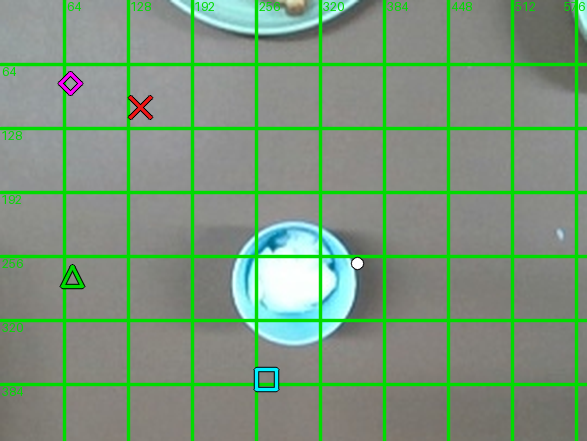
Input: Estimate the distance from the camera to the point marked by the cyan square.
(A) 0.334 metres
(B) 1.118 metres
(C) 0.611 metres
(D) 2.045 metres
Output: C
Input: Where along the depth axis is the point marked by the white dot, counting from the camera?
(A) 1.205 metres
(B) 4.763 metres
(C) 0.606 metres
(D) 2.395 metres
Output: C
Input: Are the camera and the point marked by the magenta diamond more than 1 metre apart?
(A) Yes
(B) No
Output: B
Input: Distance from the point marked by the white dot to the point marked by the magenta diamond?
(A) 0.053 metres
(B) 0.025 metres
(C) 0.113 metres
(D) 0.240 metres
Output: D
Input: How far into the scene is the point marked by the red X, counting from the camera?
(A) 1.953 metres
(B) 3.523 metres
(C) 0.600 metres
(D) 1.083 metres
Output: C
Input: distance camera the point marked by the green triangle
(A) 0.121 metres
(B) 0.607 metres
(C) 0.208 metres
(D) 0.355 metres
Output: B
